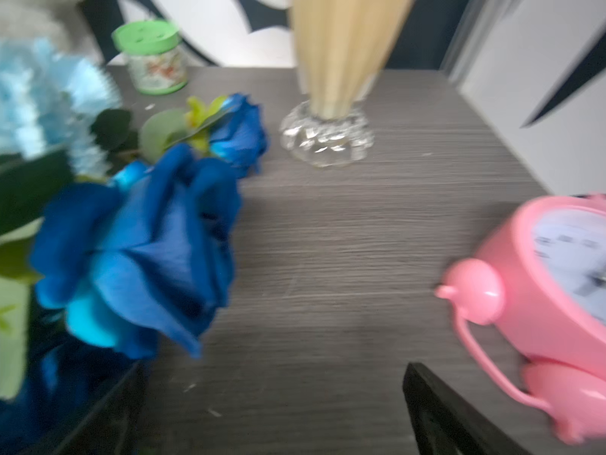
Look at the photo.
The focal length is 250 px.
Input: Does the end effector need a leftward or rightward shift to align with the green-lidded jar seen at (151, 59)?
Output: Pretty sure it's left.
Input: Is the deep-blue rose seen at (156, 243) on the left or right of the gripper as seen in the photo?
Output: Left!
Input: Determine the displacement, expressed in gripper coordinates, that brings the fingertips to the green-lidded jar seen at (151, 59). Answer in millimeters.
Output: In the tool frame, the offset from the fingertips to the green-lidded jar seen at (151, 59) is 153 millimeters left, 120 millimeters up and 268 millimeters forward.
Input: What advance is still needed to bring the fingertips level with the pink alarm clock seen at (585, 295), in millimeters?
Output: About 48 millimeters along the axis.
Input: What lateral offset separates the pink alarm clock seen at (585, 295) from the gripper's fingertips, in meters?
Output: Close to 0.163 meters right.
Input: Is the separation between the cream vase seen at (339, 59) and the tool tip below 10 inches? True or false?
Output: true
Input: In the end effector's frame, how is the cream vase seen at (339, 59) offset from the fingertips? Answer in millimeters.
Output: In the end effector's own frame, reaching the cream vase seen at (339, 59) takes a move of 35 millimeters right, 108 millimeters up and 147 millimeters forward.
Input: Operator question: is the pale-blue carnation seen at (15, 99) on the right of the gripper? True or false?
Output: false
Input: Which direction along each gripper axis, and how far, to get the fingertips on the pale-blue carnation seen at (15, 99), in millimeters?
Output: It's 110 millimeters left, 86 millimeters up and 49 millimeters forward.
